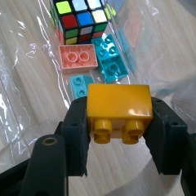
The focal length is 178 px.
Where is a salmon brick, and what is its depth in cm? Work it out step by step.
Location: (78, 58)
Edges: (60, 60), (95, 56)
Size in pixels = √((95 - 60)² + (60 - 56)²) = 35 px
Real size ≈ 4.6 cm
Distance from the camera = focal length · real size / size in pixels = 178 · 4.6 / 35 = 23.4 cm
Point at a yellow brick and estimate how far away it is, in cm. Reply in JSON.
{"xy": [118, 107], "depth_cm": 8.3}
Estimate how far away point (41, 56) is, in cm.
24.4
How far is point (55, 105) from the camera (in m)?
0.238
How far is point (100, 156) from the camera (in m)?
0.239
